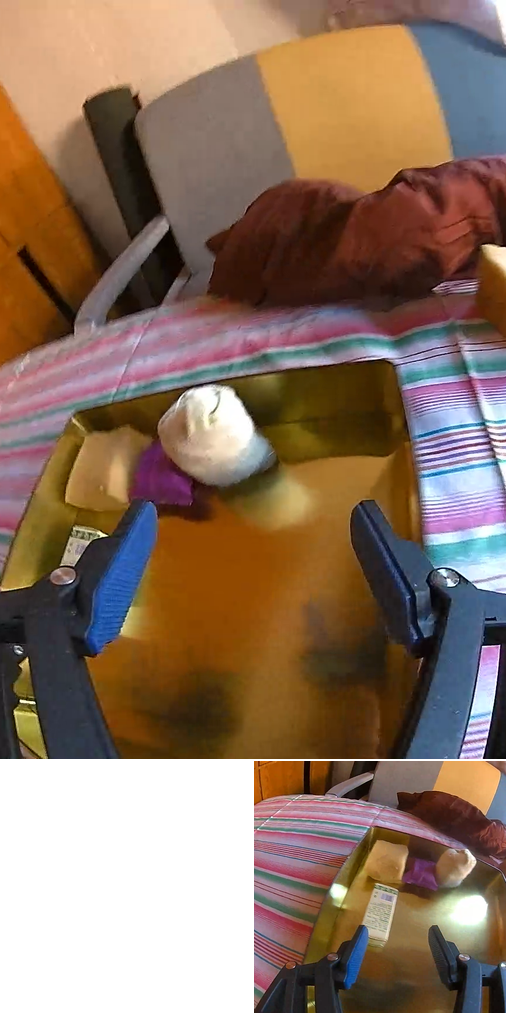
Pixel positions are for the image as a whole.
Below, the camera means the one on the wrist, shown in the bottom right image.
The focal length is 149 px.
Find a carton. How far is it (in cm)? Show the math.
Position in the image: (381, 913)
Endpoints: (365, 912), (392, 918)
Size in the image = sqrt((392 - 365)**2 + (918 - 912)**2) = 28 px
Actual size ~ 3.2 cm
Distance from the camera = focal length * actual size / size in the image = 149 * 3.2 / 28 = 17.0 cm
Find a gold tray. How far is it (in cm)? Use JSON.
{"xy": [485, 952], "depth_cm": 19.3}
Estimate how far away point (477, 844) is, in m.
0.344
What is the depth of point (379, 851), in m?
0.214
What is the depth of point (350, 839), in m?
0.274
